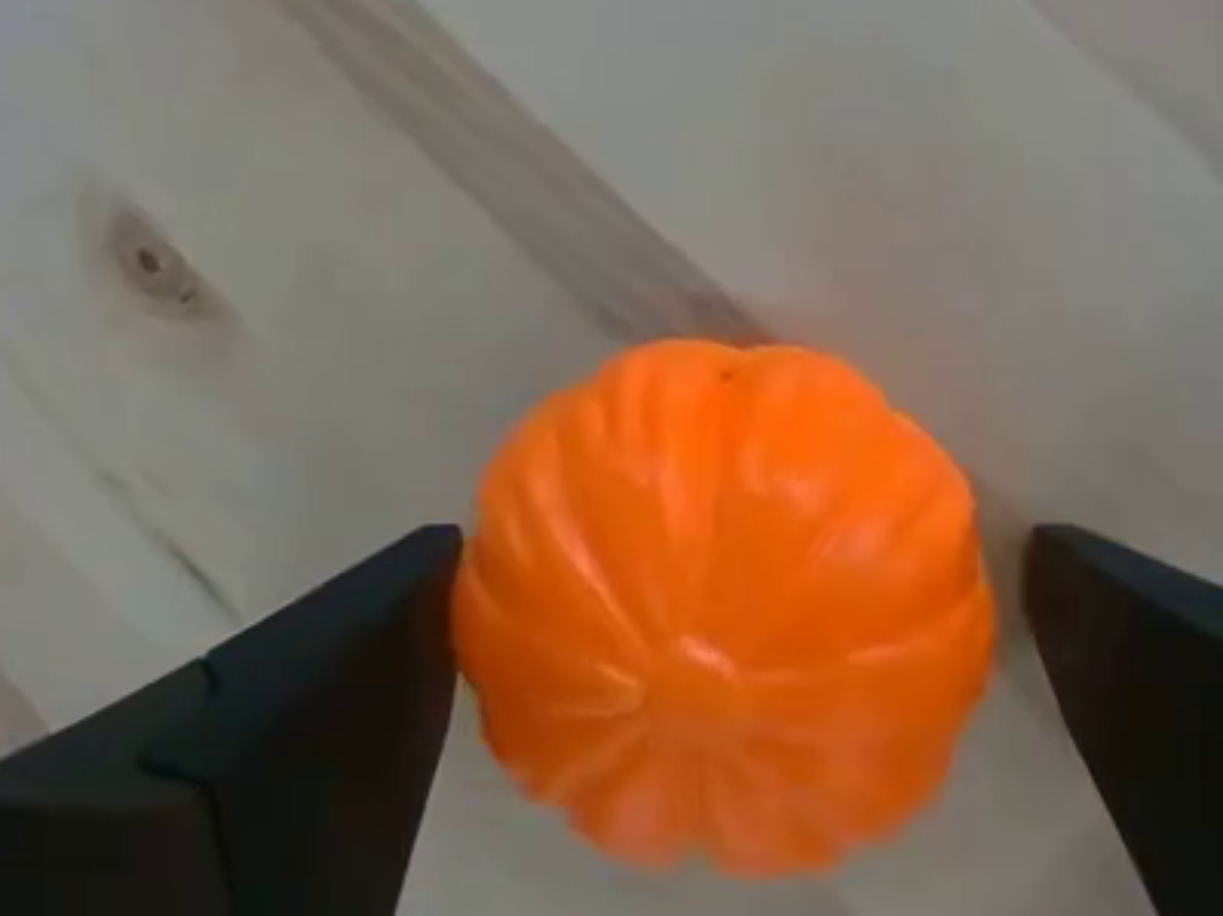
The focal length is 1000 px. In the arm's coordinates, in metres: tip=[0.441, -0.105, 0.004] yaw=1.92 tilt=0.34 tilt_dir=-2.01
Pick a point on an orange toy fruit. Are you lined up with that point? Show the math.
Orange toy fruit: at (724, 601)
Where the gripper would land: (781, 567)
Offset right in the picture ≈ -0.002 m
Offset up in the picture ≈ 0.004 m
Picture right, in the arm's axes = (cos(yaw), sin(yaw)) = (cos(1.92), sin(1.92)) = (-0.342, 0.940)
Picture up, in the arm's axes = (-sin(yaw), cos(yaw)) = (-0.940, -0.342)
Move = offset right × picture right + offset up × picture up = -0.002 × (-0.342, 0.940) + 0.004 × (-0.940, -0.342) = (-0.003, -0.003) m
Goal = tip + move = (0.441, -0.105) + (-0.003, -0.003) = (0.438, -0.108) m
Length of the move = √((-0.003)² + (-0.003)²) = 0.004 m
Lined up (within 0.02 m)? 0.004 < 0.02, so yes
